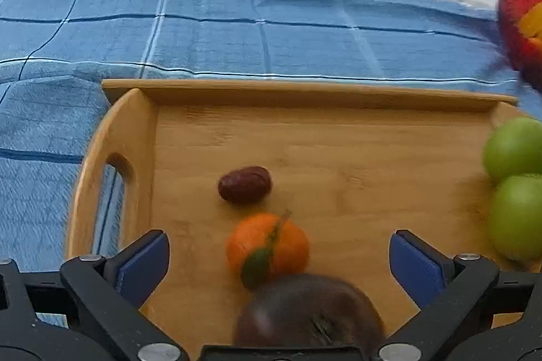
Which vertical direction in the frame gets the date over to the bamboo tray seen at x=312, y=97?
Up.
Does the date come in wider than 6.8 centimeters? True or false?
False.
